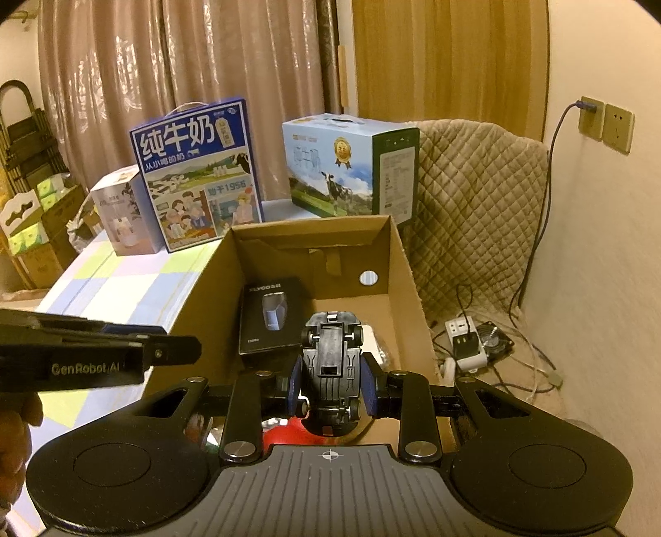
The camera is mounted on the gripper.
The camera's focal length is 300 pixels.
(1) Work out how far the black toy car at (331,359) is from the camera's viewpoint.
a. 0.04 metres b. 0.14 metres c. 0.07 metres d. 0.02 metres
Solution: b. 0.14 metres
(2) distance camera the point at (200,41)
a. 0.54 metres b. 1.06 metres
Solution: b. 1.06 metres
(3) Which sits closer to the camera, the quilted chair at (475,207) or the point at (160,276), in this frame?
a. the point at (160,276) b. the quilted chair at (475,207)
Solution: a. the point at (160,276)
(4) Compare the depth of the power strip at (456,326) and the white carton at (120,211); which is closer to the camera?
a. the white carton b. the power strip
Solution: a. the white carton
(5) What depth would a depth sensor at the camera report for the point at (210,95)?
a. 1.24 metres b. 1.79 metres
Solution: a. 1.24 metres
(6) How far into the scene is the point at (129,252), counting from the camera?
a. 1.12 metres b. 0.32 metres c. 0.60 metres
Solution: c. 0.60 metres
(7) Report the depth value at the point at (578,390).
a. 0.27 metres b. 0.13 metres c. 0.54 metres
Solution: c. 0.54 metres
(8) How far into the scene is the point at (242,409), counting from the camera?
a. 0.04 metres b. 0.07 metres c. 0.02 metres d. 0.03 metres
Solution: b. 0.07 metres
